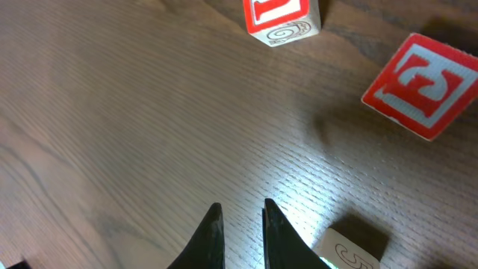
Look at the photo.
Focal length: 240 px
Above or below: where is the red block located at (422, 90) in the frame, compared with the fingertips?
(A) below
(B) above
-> (B)
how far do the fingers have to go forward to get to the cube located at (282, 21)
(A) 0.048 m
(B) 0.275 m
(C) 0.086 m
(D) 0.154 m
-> (A)
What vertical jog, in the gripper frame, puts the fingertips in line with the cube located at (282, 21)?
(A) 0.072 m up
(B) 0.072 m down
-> (A)
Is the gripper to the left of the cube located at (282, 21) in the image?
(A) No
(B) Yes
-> (B)
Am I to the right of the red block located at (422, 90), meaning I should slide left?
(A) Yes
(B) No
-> (B)
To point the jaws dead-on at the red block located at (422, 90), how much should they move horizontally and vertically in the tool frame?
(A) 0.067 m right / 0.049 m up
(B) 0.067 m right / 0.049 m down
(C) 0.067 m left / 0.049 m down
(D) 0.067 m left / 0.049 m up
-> (A)
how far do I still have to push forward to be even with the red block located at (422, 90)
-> 0.014 m
